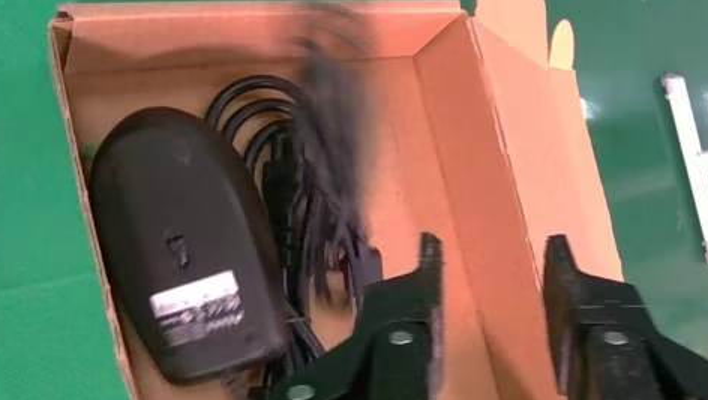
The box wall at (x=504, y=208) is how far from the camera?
approximately 32.2 centimetres
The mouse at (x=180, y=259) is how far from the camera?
approximately 25.6 centimetres
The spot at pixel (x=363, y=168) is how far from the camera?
approximately 34.0 centimetres
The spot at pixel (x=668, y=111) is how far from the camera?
approximately 148.5 centimetres
